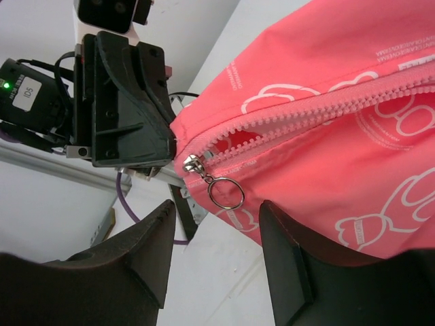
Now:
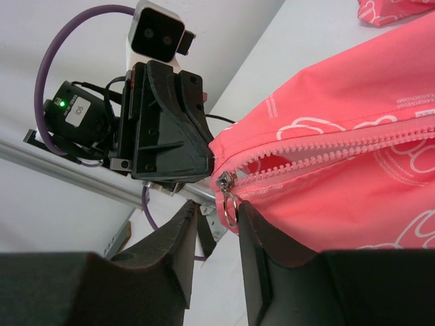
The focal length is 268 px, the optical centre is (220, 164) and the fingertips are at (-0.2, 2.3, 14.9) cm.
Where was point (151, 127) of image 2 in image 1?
[108, 108]
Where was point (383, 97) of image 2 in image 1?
[361, 51]
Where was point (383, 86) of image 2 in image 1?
[359, 38]
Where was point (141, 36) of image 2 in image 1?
[88, 3]
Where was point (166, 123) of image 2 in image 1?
[125, 103]
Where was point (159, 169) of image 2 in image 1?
[121, 155]
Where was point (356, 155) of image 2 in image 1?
[333, 119]
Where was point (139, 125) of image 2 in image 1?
[95, 107]
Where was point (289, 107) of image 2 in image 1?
[254, 75]
